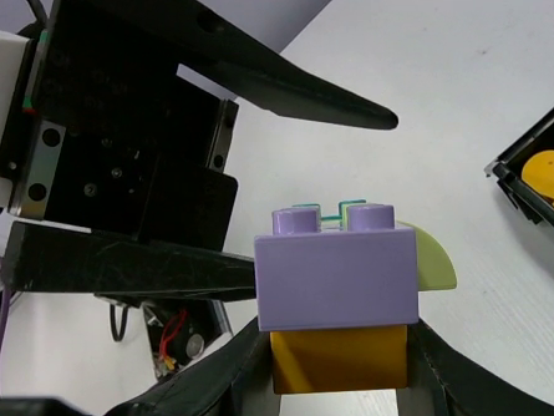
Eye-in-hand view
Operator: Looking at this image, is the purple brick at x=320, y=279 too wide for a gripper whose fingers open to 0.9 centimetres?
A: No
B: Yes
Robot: B: Yes
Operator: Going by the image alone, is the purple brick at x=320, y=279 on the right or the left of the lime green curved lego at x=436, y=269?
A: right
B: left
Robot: B: left
